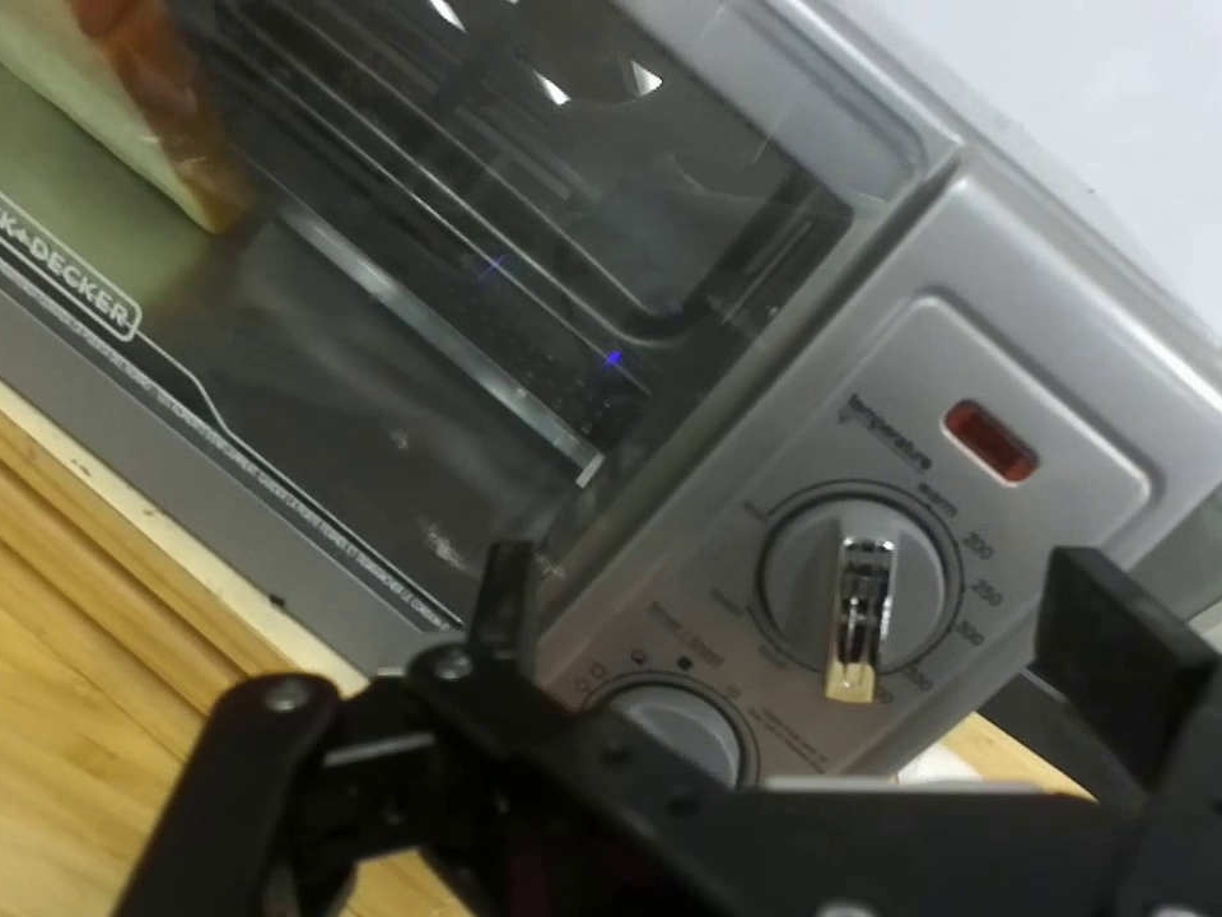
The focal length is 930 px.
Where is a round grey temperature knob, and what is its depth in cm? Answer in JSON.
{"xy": [852, 583], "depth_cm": 18.3}
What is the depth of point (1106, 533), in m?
0.185
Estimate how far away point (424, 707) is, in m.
0.109
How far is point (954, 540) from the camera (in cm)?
18.8
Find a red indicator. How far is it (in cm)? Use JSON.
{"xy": [975, 428], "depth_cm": 18.2}
